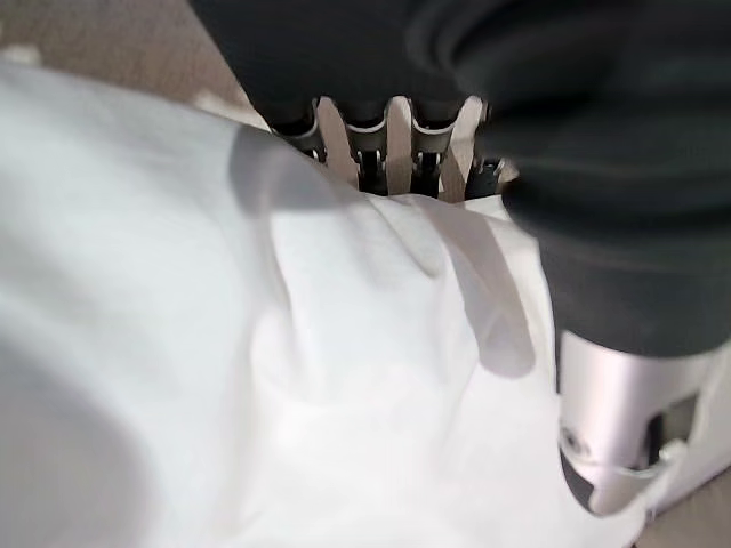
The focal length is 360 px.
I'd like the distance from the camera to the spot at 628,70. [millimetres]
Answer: 108 millimeters
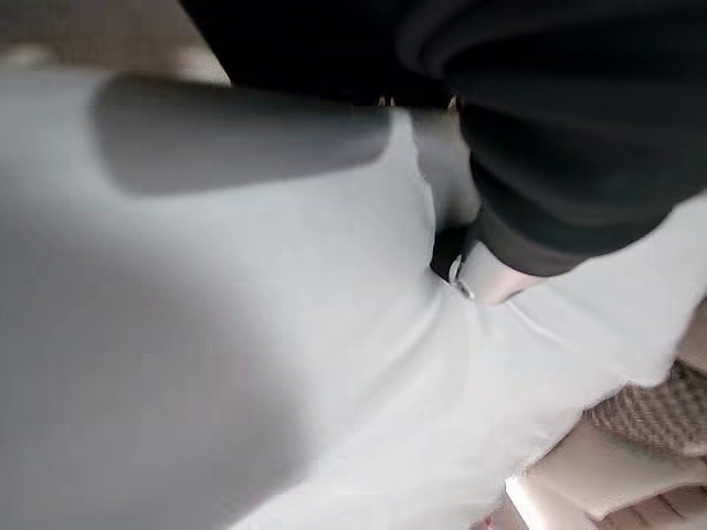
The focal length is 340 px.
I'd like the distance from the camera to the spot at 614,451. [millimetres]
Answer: 971 millimeters
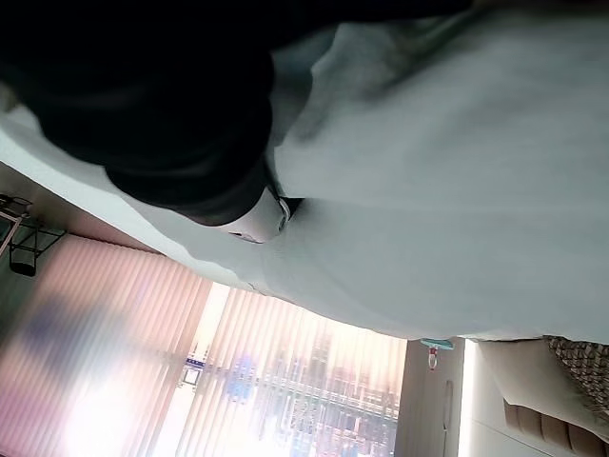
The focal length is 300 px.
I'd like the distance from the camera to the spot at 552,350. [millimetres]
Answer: 984 millimeters
